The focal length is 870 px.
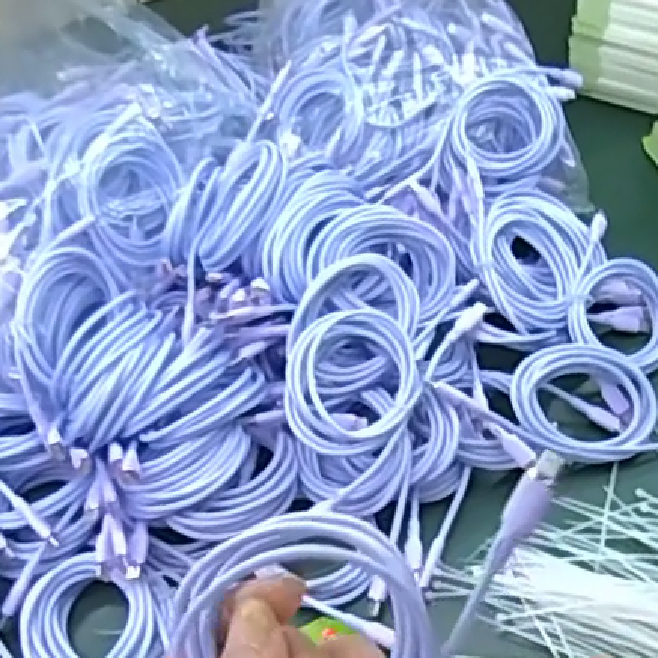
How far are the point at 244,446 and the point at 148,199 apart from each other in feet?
0.698

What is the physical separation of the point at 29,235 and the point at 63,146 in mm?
86

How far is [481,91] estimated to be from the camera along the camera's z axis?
2.116 ft

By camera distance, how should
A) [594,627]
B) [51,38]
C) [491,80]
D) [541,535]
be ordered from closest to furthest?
1. [594,627]
2. [541,535]
3. [491,80]
4. [51,38]

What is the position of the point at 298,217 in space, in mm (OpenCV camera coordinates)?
(-18, -68, 541)

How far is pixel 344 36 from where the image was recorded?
70.0 centimetres

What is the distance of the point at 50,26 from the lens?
75.4 cm

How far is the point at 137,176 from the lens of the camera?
24.75 inches

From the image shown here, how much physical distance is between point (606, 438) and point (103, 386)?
0.308m

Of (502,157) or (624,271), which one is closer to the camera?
(624,271)

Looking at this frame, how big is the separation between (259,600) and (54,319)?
0.975 feet

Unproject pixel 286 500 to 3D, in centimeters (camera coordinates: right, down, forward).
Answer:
(-2.5, 10.0, 50.4)

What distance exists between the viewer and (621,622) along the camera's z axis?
1.442 ft

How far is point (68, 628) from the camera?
18.75 inches

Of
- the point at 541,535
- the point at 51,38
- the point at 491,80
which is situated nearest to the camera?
the point at 541,535

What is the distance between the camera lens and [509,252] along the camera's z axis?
594mm

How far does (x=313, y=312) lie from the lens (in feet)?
1.718

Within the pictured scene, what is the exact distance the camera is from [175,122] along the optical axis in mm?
637

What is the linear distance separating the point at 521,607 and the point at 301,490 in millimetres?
141

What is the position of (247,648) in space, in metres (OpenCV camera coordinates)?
(-0.025, 0.100, 0.267)

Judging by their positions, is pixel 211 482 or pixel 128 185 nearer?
pixel 211 482

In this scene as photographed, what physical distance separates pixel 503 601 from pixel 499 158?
0.333m

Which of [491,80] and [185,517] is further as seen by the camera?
[491,80]
